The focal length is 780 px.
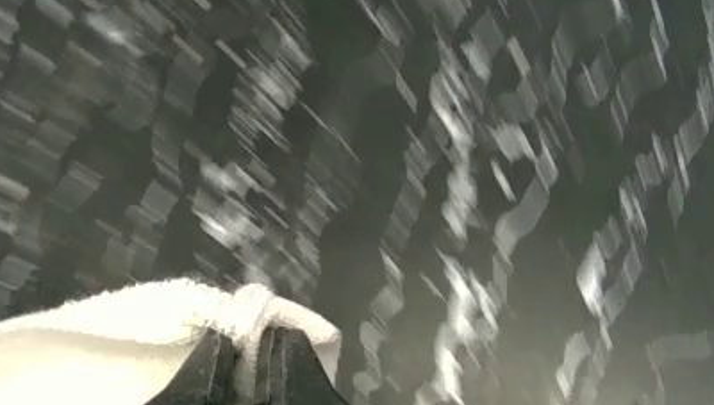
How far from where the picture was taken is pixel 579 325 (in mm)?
360

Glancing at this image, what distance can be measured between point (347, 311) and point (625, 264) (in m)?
0.13

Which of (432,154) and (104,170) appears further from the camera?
(104,170)

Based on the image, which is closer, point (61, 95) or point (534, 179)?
point (534, 179)

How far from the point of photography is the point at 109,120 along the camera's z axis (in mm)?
437

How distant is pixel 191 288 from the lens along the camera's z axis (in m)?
0.39

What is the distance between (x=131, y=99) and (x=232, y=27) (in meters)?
0.07

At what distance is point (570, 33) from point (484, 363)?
0.575ft

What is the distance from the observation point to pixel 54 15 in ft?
1.54

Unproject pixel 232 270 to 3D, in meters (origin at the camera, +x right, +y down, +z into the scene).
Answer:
(-0.064, 0.035, 0.395)

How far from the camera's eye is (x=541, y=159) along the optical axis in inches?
15.37

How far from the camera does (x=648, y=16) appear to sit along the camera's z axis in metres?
0.41

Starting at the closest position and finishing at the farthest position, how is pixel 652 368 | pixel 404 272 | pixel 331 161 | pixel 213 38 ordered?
pixel 652 368 < pixel 404 272 < pixel 331 161 < pixel 213 38

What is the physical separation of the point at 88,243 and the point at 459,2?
0.24m

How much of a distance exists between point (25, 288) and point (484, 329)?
246mm

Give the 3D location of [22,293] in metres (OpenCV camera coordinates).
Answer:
(-0.184, 0.050, 0.409)

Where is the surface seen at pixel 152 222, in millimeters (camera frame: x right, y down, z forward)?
(-111, 11, 411)

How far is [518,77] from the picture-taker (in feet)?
1.34

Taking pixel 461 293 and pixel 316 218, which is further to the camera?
pixel 316 218

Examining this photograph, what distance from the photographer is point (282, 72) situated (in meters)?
0.43

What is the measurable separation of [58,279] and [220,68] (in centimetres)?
14.7

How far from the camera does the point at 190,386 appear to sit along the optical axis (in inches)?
4.20

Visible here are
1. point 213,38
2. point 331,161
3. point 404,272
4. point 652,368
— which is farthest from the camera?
point 213,38
